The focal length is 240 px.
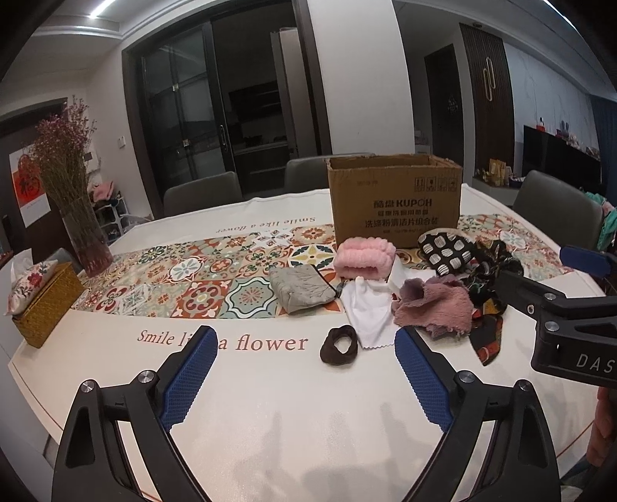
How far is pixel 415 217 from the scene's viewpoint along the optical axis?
36.9 centimetres

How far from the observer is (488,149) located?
187.9 cm

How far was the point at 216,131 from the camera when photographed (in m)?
1.489

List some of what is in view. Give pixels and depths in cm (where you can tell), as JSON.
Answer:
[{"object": "open cardboard box", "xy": [393, 201], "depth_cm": 35.8}, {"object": "grey pouch", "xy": [301, 288], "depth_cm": 33.4}, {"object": "brown scrunchie", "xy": [339, 344], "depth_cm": 26.0}, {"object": "woven tissue box", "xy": [46, 301]}, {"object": "rolled pink towel", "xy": [364, 258], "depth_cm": 32.9}, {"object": "white cloth", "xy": [370, 313], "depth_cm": 28.7}]

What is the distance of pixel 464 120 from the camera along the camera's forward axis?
1.994m

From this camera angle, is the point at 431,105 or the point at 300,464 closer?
the point at 300,464

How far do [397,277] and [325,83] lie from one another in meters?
1.480

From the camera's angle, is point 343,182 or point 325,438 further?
point 343,182

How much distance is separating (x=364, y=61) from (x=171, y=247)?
1.558 m

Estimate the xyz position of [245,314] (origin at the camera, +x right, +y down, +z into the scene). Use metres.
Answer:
(-0.087, 0.074, 0.325)

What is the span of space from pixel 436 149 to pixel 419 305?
3.733m

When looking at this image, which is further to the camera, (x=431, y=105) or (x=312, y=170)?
(x=431, y=105)

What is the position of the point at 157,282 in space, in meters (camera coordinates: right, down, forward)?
(-0.317, 0.042, 0.437)

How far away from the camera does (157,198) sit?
1747 mm

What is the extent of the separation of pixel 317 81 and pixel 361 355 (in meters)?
1.594

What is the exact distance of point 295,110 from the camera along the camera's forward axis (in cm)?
149.0

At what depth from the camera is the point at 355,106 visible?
1283 mm

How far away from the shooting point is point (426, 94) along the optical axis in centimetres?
264.8
